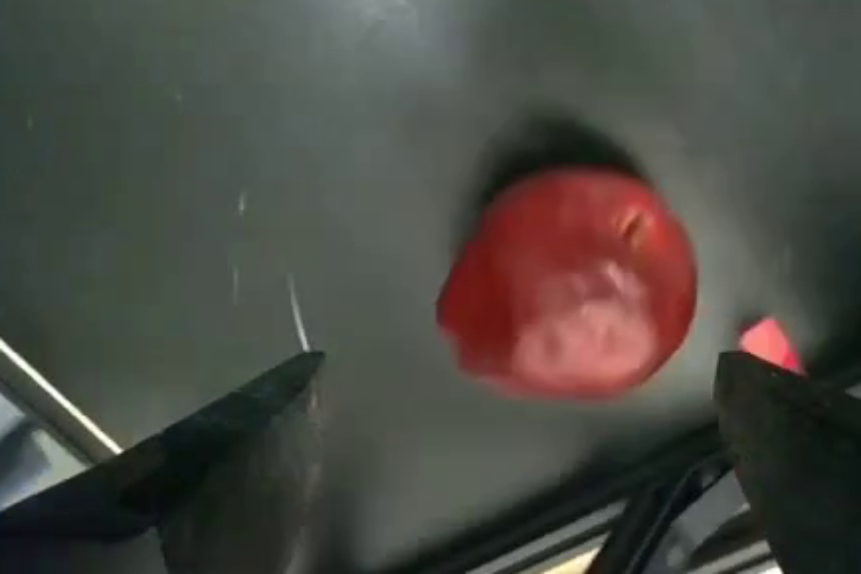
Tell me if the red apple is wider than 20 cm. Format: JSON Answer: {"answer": false}
